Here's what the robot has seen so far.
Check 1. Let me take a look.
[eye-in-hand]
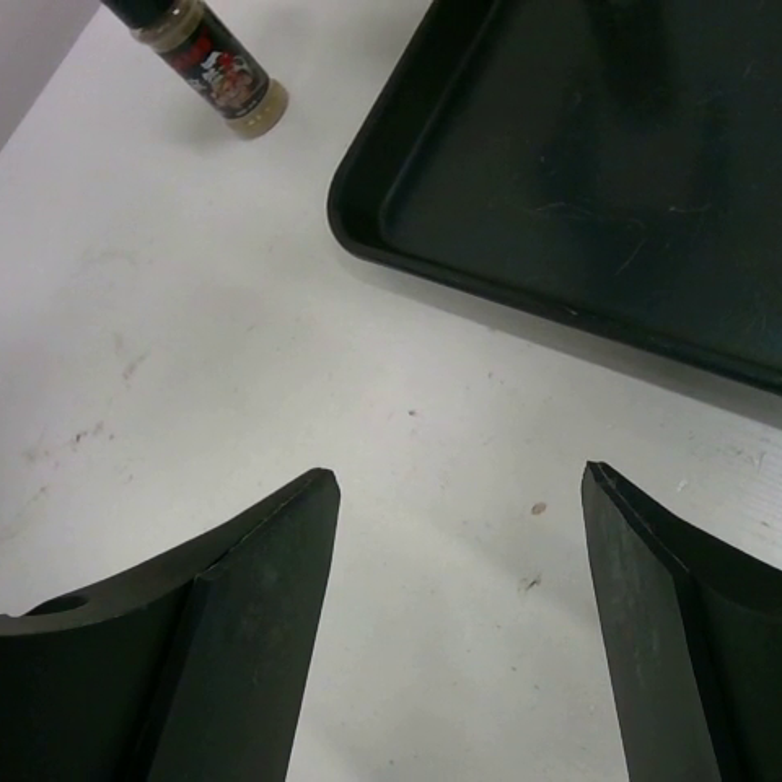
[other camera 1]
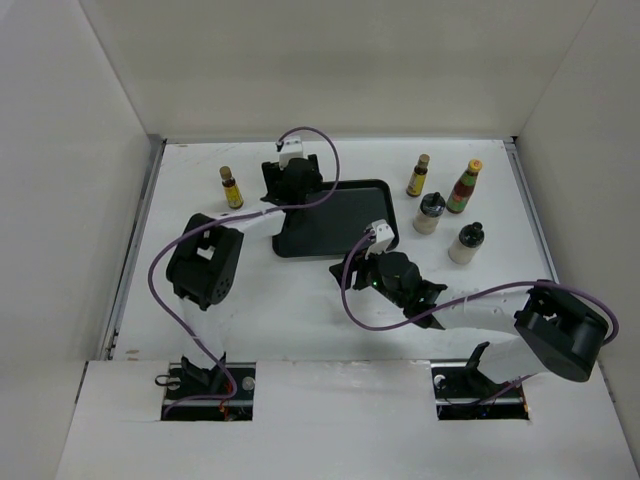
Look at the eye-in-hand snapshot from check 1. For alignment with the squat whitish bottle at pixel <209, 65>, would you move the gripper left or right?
Left.
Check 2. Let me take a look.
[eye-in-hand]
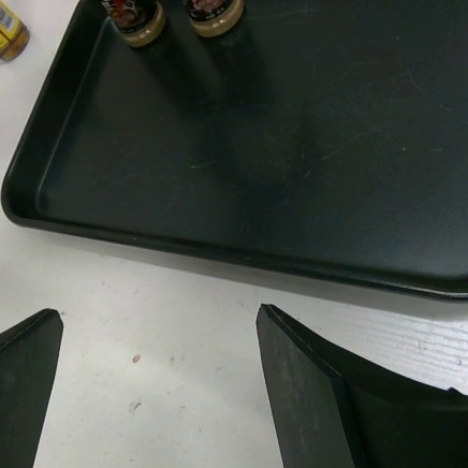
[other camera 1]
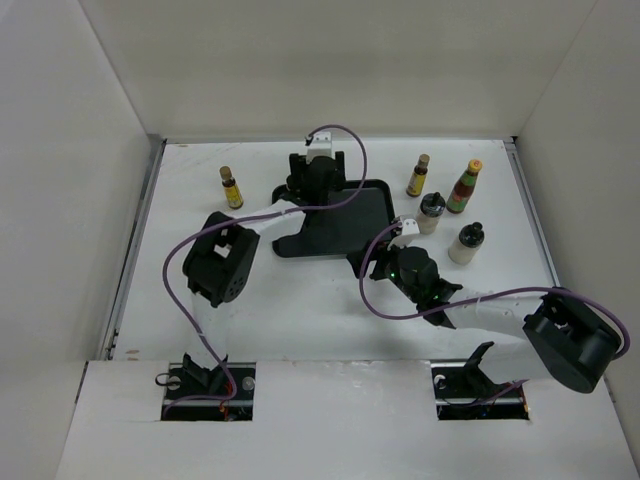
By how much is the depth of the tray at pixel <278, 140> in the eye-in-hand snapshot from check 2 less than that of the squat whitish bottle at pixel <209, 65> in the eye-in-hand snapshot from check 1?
7.4 centimeters.
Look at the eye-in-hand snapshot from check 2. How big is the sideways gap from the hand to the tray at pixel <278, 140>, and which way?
Right 7.2 centimeters.
